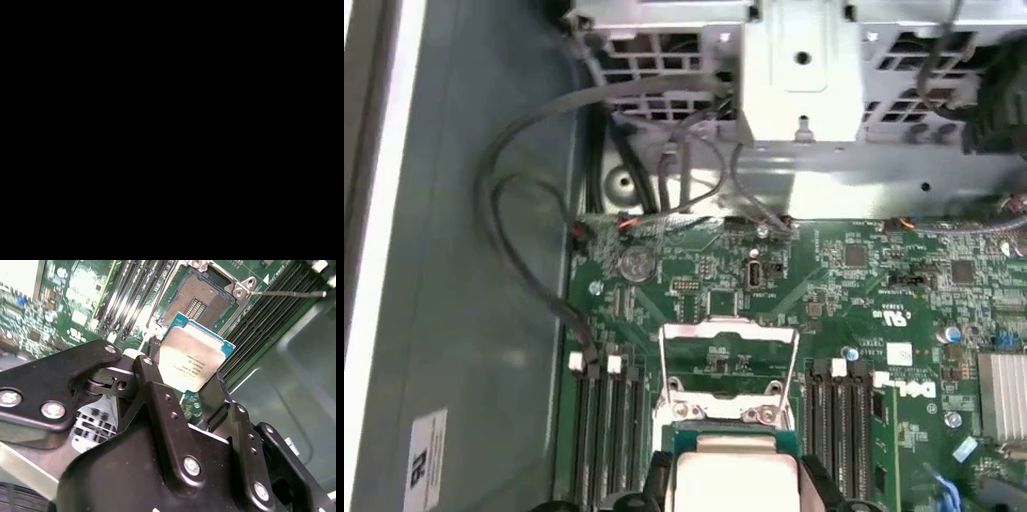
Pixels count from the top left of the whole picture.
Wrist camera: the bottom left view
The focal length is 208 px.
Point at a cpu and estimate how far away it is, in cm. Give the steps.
Pixel: (195, 362)
Opposite edges: (162, 341), (215, 372)
Apparent size = sqrt((215 - 162)^2 + (372 - 341)^2) = 61 px
Actual size: about 4.4 cm
Depth = focal length * actual size / apparent size = 208 * 4.4 / 61 = 15.0 cm
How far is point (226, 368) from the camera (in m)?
0.236
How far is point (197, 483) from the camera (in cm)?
5.8
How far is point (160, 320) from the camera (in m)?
0.205
